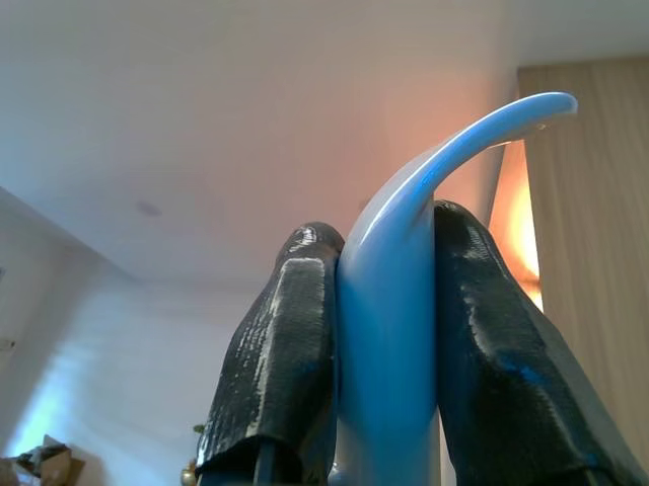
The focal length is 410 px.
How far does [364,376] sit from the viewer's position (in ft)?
0.230

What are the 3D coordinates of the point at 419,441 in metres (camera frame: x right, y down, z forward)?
(0.018, 0.037, 0.074)

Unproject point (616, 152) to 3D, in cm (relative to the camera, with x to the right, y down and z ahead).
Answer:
(72.4, -20.8, 100.3)

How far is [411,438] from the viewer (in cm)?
7.3

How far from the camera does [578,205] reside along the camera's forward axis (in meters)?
0.965

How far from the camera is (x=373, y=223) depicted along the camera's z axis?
0.250 ft

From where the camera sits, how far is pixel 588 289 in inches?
34.70

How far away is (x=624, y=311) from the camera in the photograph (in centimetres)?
84.8

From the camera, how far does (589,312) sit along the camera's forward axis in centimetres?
86.2

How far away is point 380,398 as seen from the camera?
0.070 meters

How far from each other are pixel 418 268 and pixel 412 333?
1.2cm

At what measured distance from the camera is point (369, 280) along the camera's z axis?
7.2 cm

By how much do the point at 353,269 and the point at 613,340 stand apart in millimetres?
984

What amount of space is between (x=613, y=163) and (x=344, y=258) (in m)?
1.167

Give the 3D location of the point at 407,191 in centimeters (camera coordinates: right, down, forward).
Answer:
(1.6, -0.8, 7.7)

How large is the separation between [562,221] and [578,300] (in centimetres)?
19.3
